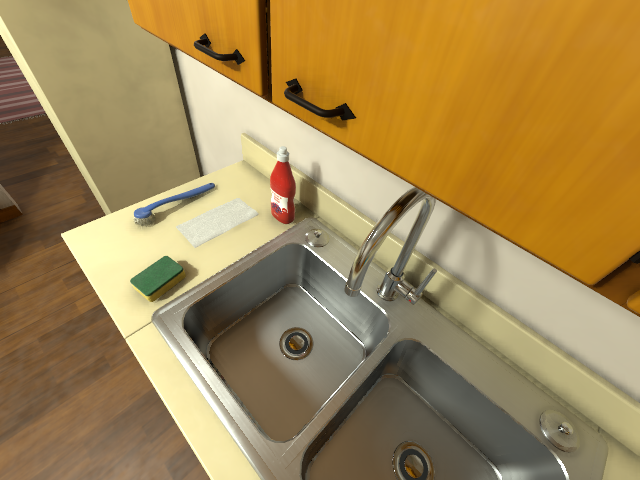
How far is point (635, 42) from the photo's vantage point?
0.186m

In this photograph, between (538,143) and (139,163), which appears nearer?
(538,143)

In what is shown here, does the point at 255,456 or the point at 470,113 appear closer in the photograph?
the point at 470,113

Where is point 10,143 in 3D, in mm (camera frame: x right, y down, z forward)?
(-2550, -795, 2469)

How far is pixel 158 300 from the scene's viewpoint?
0.663m

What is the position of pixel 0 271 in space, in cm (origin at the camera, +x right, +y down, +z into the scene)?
(-178.9, 17.6, 167.8)

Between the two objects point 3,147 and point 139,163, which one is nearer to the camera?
point 139,163

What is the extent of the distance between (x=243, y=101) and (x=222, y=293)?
1.917 ft

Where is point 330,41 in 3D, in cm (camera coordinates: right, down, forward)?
(1.2, -22.4, 33.8)

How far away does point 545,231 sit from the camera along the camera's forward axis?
0.904 feet

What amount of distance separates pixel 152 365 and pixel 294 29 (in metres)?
0.610

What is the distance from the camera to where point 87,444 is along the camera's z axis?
3.939ft

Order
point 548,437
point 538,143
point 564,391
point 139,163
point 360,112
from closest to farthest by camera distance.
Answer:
point 538,143 < point 360,112 < point 548,437 < point 564,391 < point 139,163

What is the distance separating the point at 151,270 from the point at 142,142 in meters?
0.714

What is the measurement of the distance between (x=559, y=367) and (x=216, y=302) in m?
0.727

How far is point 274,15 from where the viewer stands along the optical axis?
1.235 ft

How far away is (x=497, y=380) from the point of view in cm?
61.3

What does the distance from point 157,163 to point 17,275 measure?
3.994ft

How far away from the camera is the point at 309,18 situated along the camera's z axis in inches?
13.50

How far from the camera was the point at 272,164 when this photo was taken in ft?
3.062

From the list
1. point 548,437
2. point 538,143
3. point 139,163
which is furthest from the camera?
point 139,163

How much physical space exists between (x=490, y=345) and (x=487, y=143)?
1.826 ft

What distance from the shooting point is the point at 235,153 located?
3.648ft
